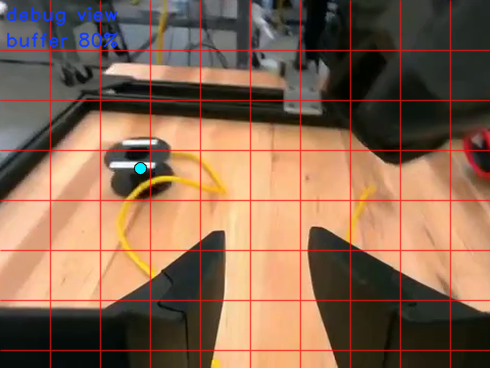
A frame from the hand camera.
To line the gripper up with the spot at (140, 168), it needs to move 108 mm left.
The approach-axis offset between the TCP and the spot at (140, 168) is 214 mm.
